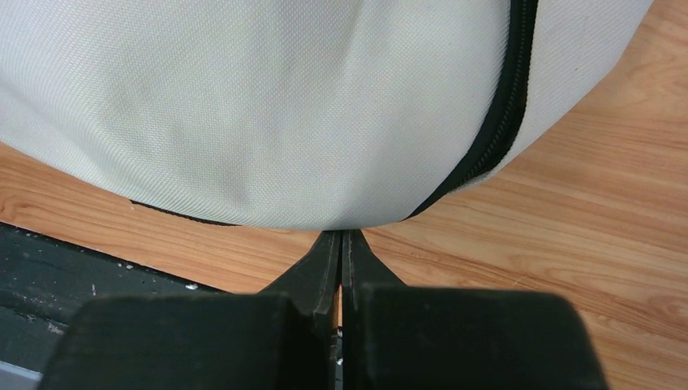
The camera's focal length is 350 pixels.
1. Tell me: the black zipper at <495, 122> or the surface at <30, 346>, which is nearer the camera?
the black zipper at <495, 122>
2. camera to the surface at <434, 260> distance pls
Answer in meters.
approximately 0.190 meters
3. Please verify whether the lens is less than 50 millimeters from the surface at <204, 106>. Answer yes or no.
no
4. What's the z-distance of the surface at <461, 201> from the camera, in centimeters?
approximately 17.7 centimeters
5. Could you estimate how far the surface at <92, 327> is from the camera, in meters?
approximately 0.032 meters
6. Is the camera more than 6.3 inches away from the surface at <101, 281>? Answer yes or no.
yes
